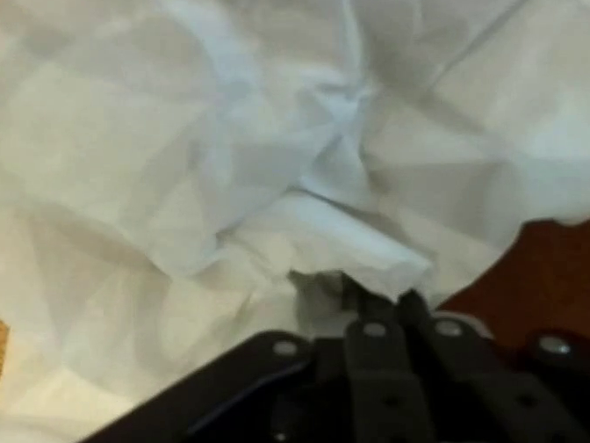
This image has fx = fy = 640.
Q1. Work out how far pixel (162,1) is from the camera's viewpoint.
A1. Around 4.9 in.

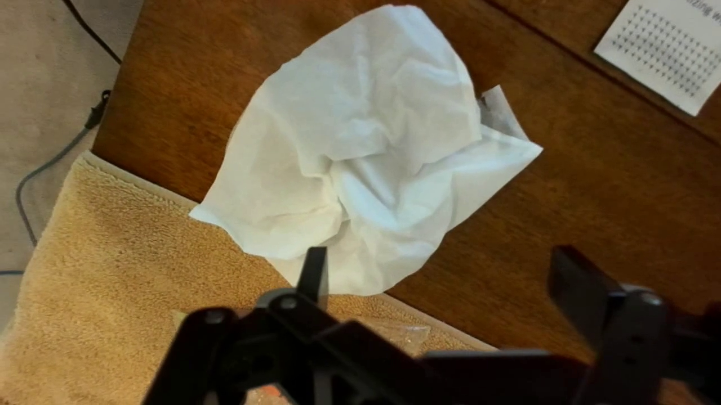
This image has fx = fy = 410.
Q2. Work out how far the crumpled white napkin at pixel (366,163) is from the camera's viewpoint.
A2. Around 8.2 in.

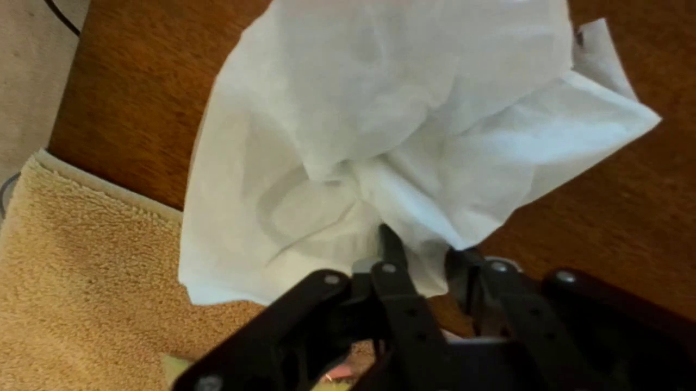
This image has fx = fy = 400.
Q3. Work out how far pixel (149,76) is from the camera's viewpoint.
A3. Around 6.6 in.

